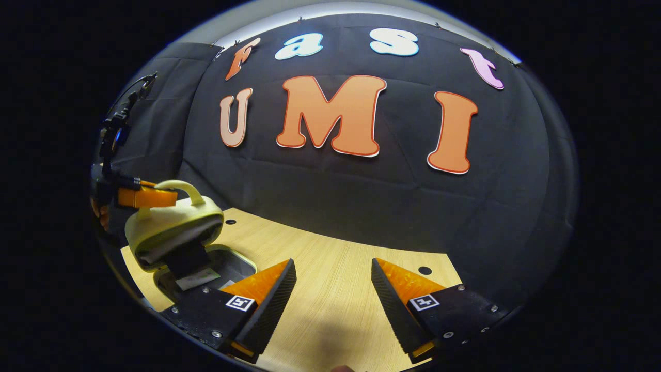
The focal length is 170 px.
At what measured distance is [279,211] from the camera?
0.69 m

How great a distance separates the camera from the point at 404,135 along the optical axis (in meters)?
0.43

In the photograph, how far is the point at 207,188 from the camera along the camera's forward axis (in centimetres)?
76.5

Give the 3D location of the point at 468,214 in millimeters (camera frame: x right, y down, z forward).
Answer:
(481, 90, 439)

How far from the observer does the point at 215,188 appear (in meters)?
0.79

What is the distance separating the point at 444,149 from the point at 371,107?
268 millimetres

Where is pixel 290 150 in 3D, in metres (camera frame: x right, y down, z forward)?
(-0.151, -0.169, 0.564)

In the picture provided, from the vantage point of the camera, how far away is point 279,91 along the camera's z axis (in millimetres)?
498

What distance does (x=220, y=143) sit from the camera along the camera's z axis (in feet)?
2.18

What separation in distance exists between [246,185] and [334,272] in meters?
0.57

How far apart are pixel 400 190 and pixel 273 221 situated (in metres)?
0.56

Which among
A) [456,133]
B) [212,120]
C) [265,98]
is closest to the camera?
[456,133]

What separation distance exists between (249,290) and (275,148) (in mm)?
584

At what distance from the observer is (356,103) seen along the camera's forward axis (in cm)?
44.0

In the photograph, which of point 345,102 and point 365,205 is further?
point 365,205

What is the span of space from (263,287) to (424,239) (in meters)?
0.60

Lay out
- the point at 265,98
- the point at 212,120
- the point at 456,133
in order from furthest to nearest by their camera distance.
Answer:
the point at 212,120, the point at 265,98, the point at 456,133

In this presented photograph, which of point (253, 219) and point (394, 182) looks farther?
point (253, 219)

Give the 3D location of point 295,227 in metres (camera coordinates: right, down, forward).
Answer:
(-0.162, 0.172, 0.688)

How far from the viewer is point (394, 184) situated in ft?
1.63

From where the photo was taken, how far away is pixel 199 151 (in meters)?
0.74

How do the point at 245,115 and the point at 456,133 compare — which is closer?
the point at 456,133

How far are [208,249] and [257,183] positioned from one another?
0.39 m
